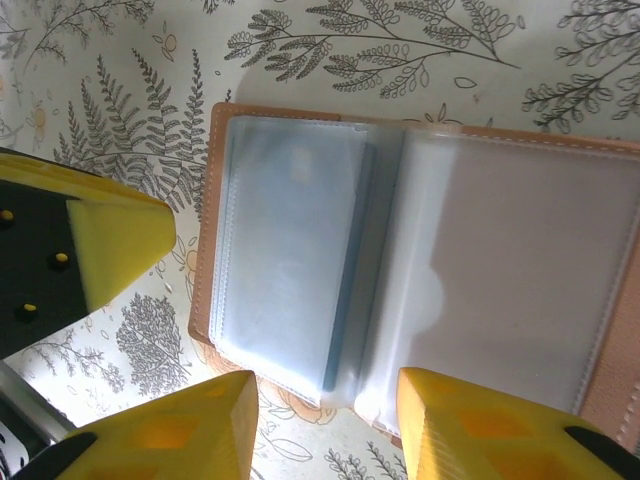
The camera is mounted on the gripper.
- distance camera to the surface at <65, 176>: 137 mm
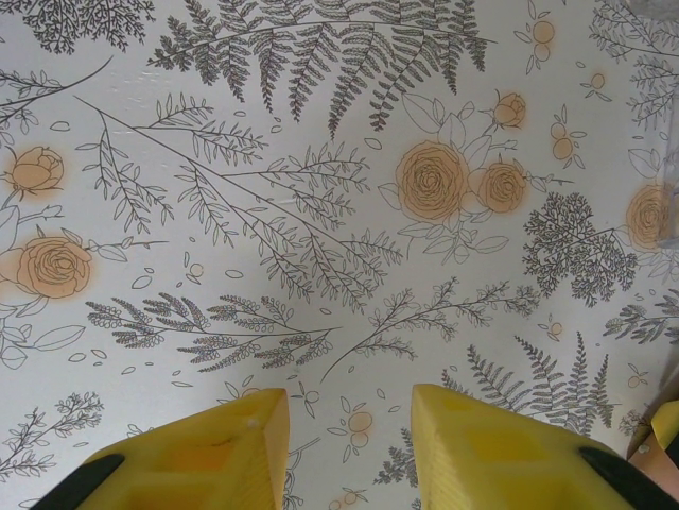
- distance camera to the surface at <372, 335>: 212 mm
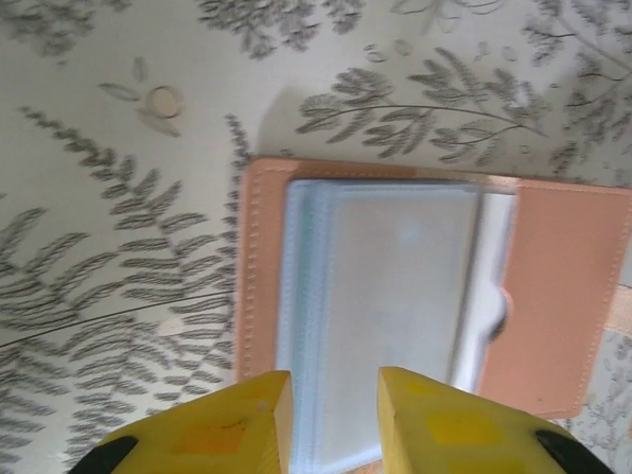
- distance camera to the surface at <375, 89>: 124 mm
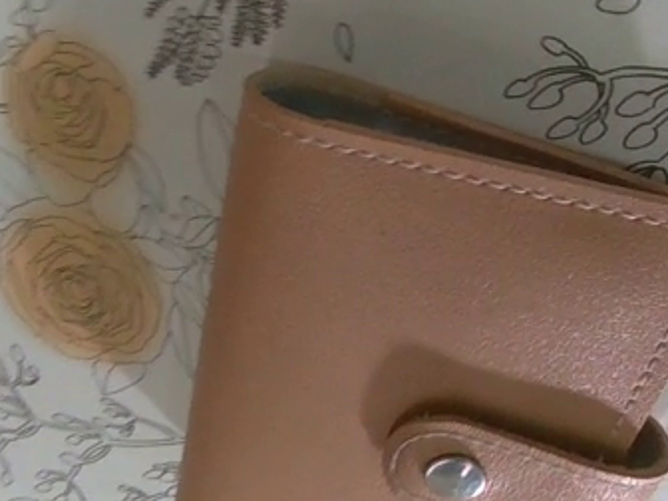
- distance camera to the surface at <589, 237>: 107 mm
